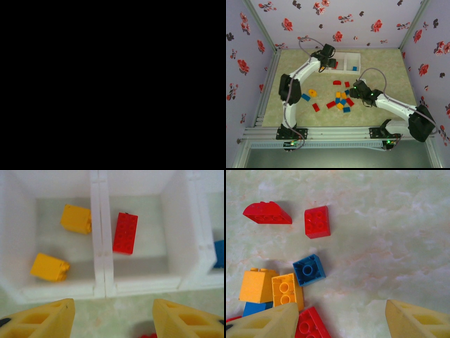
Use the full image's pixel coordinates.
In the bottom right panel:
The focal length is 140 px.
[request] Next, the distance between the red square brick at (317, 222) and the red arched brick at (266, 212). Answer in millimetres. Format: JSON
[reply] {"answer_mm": 75}
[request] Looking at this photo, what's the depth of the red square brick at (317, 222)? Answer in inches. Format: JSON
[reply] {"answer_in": 7.4}
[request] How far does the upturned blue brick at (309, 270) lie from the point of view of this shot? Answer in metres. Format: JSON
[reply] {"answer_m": 0.179}
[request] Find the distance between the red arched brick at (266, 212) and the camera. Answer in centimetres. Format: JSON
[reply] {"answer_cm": 19.3}
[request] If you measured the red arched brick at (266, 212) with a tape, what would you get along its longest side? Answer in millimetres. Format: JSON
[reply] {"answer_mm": 64}
